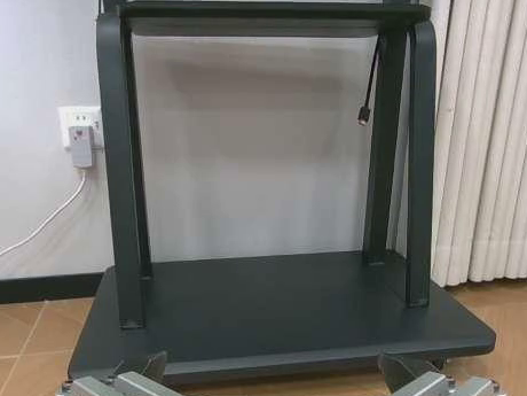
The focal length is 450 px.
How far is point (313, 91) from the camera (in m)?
1.005
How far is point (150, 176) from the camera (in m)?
1.011
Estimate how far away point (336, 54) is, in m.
0.984
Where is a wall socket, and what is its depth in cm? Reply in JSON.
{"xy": [71, 116], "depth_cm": 92.7}
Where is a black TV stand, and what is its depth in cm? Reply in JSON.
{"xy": [229, 318], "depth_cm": 80.7}
